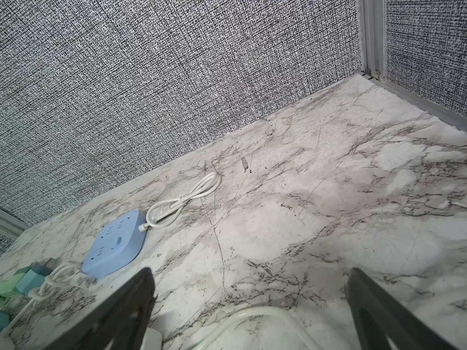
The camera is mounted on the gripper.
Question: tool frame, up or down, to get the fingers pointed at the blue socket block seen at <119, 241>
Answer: Down

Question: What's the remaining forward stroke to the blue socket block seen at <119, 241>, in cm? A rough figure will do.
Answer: 19 cm

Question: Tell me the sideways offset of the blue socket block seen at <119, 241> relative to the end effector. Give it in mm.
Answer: Left 233 mm

